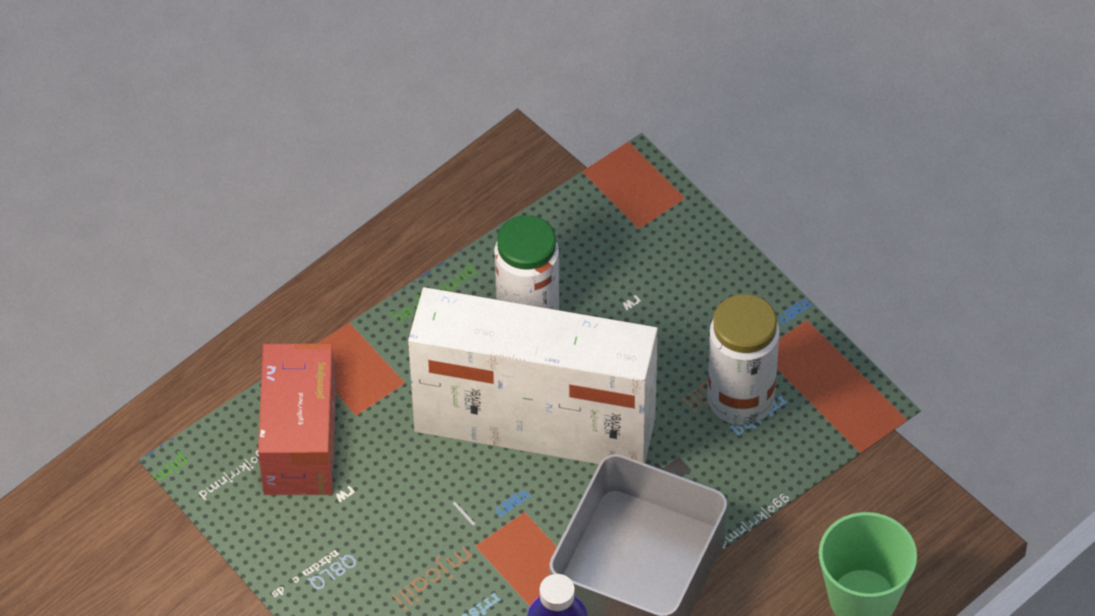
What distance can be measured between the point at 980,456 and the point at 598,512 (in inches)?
42.71

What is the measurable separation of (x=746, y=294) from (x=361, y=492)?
41.0 cm

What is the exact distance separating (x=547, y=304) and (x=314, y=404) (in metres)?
0.255

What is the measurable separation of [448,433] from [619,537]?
19.8 centimetres

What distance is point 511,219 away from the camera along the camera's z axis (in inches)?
154.62

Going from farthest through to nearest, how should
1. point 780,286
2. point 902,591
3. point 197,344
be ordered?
point 197,344 → point 780,286 → point 902,591

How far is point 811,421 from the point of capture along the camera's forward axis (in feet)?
12.953

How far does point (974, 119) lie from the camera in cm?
514.7

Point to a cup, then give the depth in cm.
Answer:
[867, 564], 384.6 cm

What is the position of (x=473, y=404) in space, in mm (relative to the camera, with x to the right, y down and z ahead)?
(-70, 91, 3882)

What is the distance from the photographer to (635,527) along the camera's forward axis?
3.881m

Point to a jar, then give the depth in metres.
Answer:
[527, 263], 3.900 metres

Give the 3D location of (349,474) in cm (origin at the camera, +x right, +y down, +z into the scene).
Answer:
(-18.8, 15.8, 392.0)

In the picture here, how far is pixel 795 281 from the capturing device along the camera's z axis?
5.014m

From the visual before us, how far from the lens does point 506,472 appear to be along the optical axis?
3.919 meters

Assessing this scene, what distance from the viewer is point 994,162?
5110 millimetres

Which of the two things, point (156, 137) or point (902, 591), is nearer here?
point (902, 591)

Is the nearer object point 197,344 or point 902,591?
point 902,591

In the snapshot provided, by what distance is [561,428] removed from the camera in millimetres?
3885
